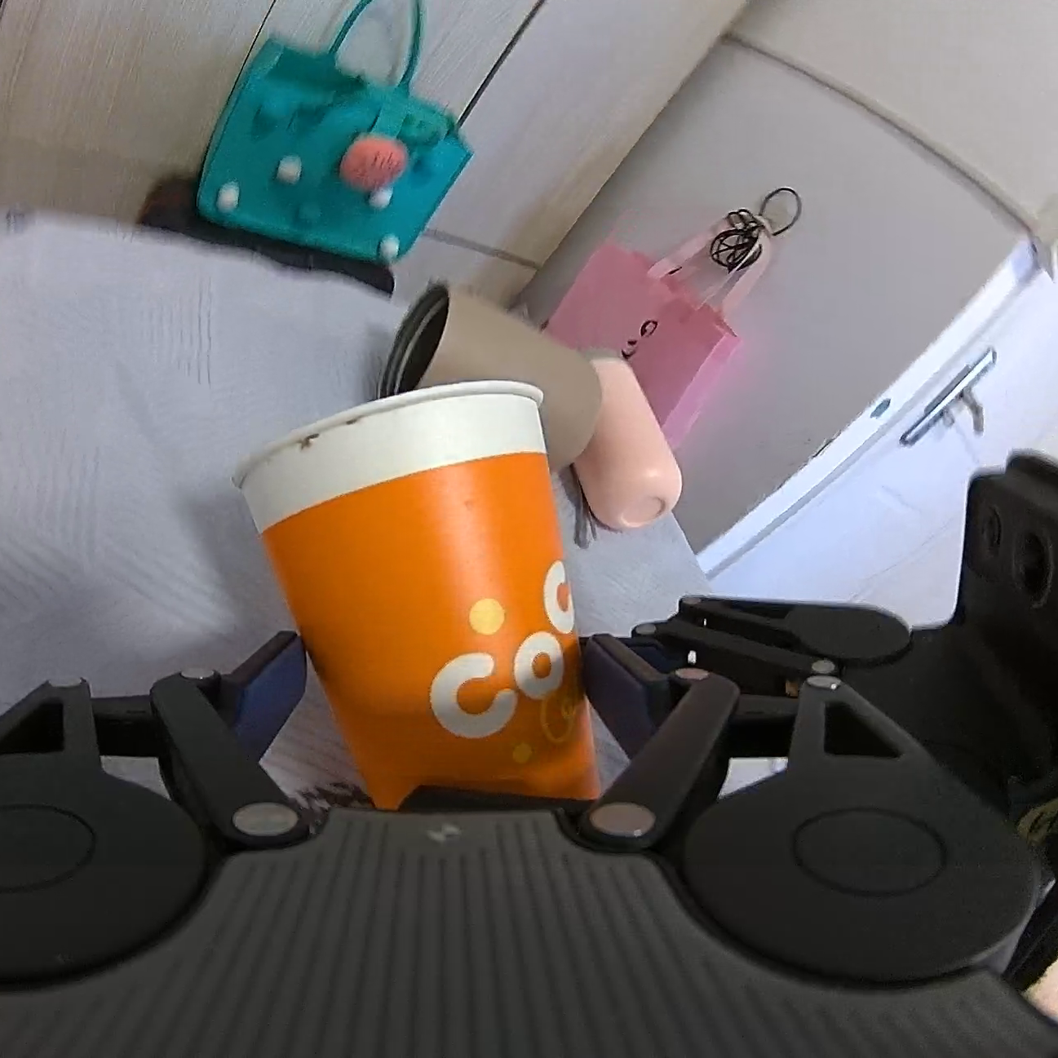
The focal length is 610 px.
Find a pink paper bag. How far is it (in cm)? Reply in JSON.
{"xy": [634, 304], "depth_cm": 90.2}
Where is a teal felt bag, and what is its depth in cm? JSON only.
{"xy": [325, 157], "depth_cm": 60.4}
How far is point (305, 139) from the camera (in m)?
0.58
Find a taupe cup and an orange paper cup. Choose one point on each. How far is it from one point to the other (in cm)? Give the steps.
Taupe cup: at (453, 338), depth ~ 26.8 cm
Orange paper cup: at (407, 522), depth ~ 12.8 cm
Difference in the image plane ~ 7.9 cm
Depth difference = 26.8 - 12.8 = 14.0 cm
Distance = sqrt(difference in the image plane**2 + depth difference**2) = sqrt(7.9**2 + 14.0**2) = 16.1 cm
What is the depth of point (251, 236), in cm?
66.7
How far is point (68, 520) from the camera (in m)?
0.18
